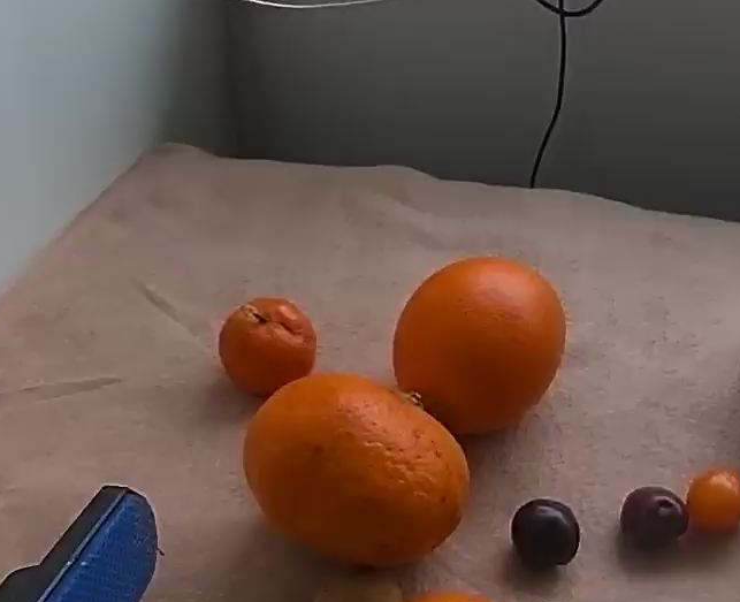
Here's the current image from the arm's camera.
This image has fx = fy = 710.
Farther one, the small mandarin at (268, 344) or the spot at pixel (154, 223)? Tell me briefly. It may not be in the frame, in which case answer 'absent'.
It would be the spot at pixel (154, 223).
Which of these is closer to the viewer: the spot at pixel (94, 404) or the tiny orange fruit at (719, 500)? Tell me briefly. It may not be in the frame, in which case answer 'absent'.
The tiny orange fruit at (719, 500) is nearer the lens.
